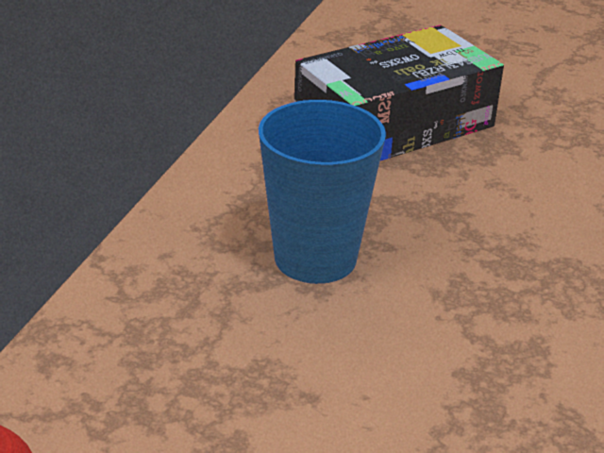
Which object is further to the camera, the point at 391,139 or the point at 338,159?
the point at 391,139

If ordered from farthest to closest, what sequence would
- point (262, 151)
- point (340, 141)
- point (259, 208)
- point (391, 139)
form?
point (391, 139)
point (259, 208)
point (340, 141)
point (262, 151)

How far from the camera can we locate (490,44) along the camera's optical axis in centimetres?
113.4

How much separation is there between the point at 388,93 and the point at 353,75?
1.63 inches

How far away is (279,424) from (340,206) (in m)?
0.16

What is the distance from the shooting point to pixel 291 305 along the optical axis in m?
0.77

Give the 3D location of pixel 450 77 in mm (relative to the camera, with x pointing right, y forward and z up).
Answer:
(128, 931, 128)

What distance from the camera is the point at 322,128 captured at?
799 mm

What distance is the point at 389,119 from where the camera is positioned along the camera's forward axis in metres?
0.92

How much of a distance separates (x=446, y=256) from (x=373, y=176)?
113 millimetres

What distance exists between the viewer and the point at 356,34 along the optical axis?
3.754 ft

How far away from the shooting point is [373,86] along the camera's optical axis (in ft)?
3.00

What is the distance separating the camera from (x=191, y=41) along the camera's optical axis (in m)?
2.84

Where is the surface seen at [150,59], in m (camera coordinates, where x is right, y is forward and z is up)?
(-0.386, 2.748, 0.424)

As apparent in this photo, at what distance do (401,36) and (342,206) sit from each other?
30.2 centimetres

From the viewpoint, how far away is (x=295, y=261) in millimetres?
785

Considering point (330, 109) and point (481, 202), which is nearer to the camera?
point (330, 109)
